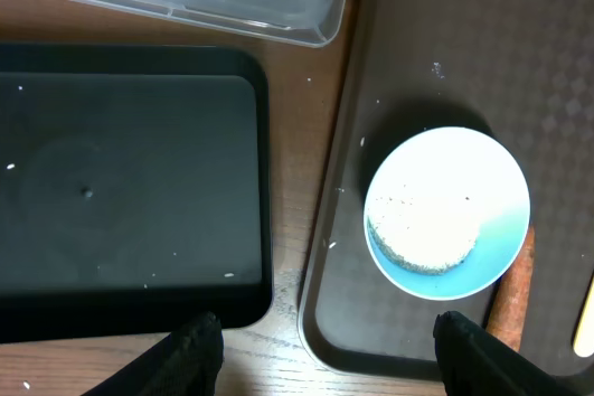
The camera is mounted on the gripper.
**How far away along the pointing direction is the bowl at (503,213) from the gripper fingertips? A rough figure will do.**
17 centimetres.

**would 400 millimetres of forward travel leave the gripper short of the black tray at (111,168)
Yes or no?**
No.

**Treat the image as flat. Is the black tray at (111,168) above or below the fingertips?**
Above.

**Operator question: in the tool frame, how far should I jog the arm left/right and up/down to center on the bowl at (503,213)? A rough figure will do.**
13 centimetres to the right / 5 centimetres down.

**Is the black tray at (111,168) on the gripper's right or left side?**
Left.

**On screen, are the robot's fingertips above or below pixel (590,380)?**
Above.

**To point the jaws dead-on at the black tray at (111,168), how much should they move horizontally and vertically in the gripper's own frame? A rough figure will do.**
16 centimetres to the left / 2 centimetres down.

